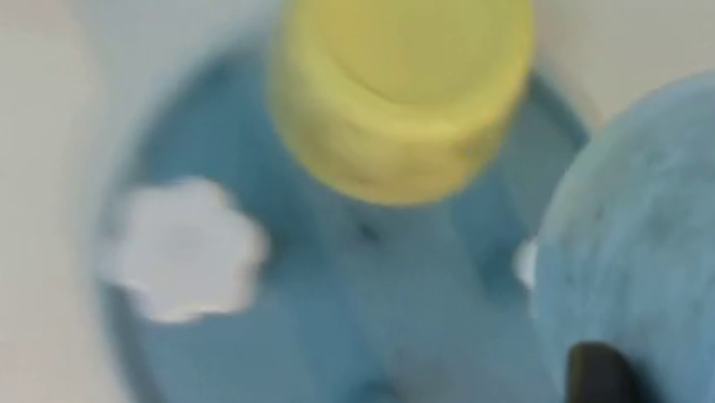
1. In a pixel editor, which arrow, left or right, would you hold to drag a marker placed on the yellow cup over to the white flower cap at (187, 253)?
left
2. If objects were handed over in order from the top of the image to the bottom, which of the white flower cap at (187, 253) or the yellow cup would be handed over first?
the yellow cup
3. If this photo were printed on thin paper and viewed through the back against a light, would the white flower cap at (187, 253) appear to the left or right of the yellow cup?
right
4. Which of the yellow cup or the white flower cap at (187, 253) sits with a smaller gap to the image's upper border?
the yellow cup
